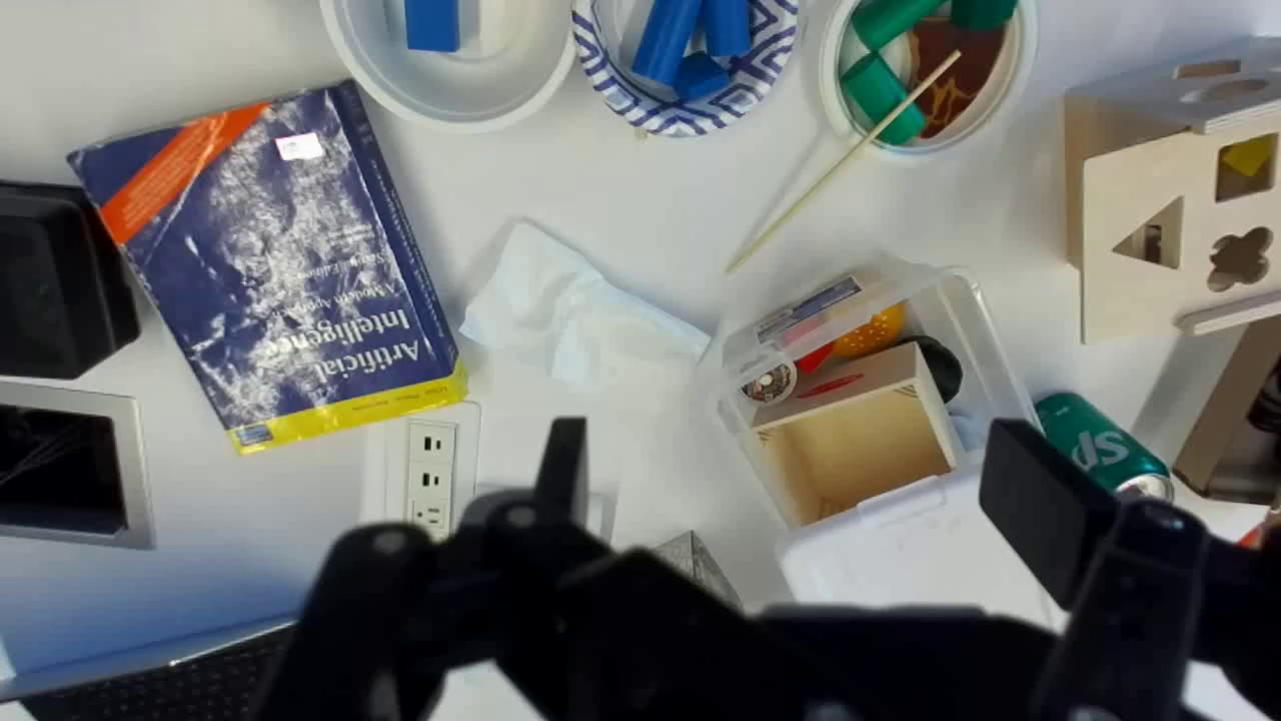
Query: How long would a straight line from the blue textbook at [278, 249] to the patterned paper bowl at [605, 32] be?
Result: 27.4cm
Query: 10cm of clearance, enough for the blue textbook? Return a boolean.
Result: False
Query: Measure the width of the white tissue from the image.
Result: 9.3cm
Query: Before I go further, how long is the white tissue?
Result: 18.9cm
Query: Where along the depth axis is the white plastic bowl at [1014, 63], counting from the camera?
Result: 52.3cm
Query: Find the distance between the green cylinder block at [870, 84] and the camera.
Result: 50.8cm
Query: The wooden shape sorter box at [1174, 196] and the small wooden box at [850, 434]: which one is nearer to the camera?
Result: The wooden shape sorter box
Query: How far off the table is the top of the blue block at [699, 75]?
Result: 4.4cm
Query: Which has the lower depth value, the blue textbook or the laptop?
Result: The blue textbook
